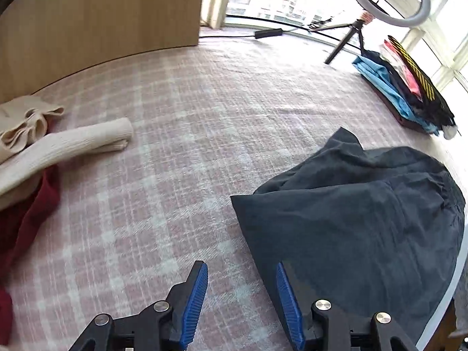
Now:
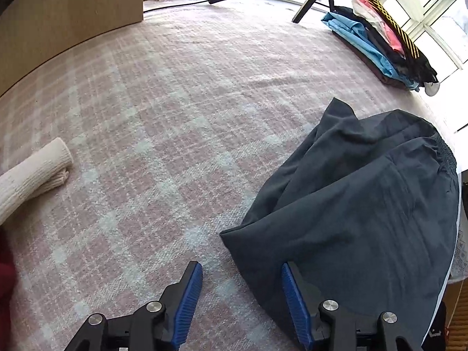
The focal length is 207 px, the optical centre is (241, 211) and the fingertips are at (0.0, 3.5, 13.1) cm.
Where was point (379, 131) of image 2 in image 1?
[380, 159]
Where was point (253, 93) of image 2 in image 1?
[276, 117]
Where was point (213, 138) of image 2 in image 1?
[239, 143]
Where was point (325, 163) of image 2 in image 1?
[319, 171]
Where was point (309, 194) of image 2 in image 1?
[301, 189]
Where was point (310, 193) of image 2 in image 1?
[302, 189]
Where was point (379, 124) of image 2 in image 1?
[381, 154]
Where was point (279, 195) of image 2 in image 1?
[279, 186]
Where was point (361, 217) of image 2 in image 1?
[349, 218]
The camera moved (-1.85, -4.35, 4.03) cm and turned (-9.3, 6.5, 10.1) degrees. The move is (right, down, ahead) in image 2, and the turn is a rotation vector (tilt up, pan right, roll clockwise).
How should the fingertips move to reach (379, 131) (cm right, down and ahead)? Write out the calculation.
Match in image 1: (380, 159)
Lens distortion: too large to triangulate
Depth: about 19.6 cm
Right of the camera: about 16.8 cm
Down from the camera: about -9.6 cm
Offset = (right, down, depth) - fingertips = (16.8, -9.6, 19.6) - (0.0, 3.5, 13.1) = (16.8, -13.1, 6.5) cm
Between the fingers? no
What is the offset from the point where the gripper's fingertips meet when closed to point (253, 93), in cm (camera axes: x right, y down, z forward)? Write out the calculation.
Match in image 1: (276, 117)
Lens distortion: too large to triangulate
Depth: about 17.8 cm
Right of the camera: about 1.2 cm
Down from the camera: about -11.4 cm
Offset = (right, down, depth) - fingertips = (1.2, -11.4, 17.8) - (0.0, 3.5, 13.1) = (1.2, -14.9, 4.7) cm
Between the fingers? no
